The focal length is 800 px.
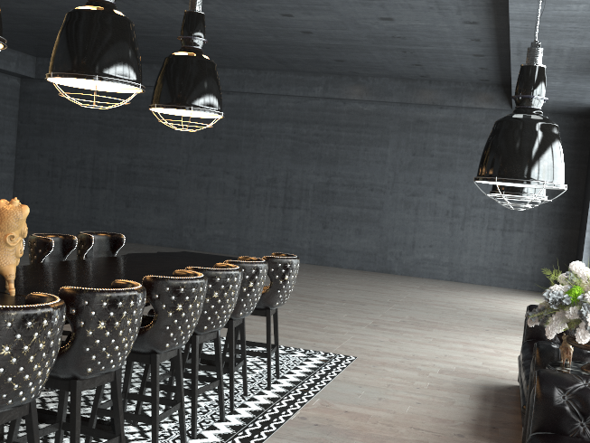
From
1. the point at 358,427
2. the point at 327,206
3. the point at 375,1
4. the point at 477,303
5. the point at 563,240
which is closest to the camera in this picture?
the point at 358,427

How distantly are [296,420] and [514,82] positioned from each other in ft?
31.3

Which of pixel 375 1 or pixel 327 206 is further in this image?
pixel 327 206

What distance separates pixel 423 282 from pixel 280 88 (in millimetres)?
5558

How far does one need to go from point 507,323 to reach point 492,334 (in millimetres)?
1376

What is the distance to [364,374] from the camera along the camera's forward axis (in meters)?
7.39

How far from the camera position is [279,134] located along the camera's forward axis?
61.4 feet

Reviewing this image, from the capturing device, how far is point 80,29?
492 centimetres

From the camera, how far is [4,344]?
2961 millimetres

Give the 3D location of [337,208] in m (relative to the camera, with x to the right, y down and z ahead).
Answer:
(0.97, -0.30, 18.36)

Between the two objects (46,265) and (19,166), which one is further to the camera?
(19,166)

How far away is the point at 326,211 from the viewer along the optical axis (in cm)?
1844

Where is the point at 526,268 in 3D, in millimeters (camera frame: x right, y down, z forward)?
(5004, 1028, 17260)

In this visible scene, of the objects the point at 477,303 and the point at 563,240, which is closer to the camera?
the point at 477,303

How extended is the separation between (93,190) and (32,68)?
132 inches

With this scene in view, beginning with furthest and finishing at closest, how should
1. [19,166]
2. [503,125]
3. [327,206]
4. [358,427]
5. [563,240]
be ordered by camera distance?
[19,166] → [327,206] → [563,240] → [358,427] → [503,125]

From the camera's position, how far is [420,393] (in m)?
6.85

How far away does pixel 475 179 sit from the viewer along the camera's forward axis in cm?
345

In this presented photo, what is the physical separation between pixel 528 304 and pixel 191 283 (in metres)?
11.4

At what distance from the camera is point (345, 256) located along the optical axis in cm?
1832

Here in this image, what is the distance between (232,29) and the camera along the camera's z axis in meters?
14.2

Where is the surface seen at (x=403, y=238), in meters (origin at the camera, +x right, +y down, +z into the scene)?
(2.44, 0.38, 17.97)

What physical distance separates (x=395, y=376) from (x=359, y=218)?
1092cm
